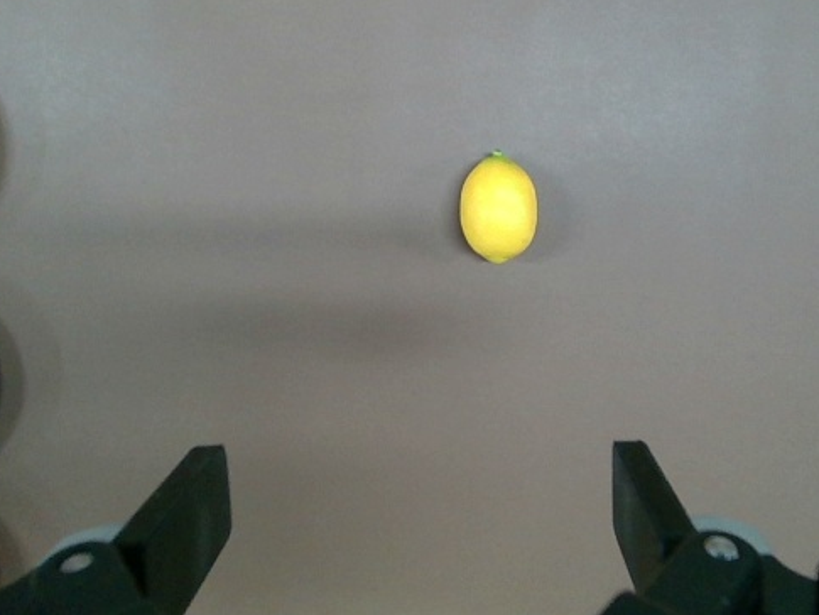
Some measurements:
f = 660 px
[request] Not the length, the width: how wide is the lemon? A rough figure will do. Tell me briefly.
[reply] roughly 6 centimetres
[request] What's the camera's distance to the lemon? A rough figure will do. Tell me briefly.
[reply] About 52 centimetres.
[request] If you measured the lemon with a tape, what would you get along its longest side? A rough figure will do. Tell me briefly.
[reply] Around 9 centimetres, longest side.
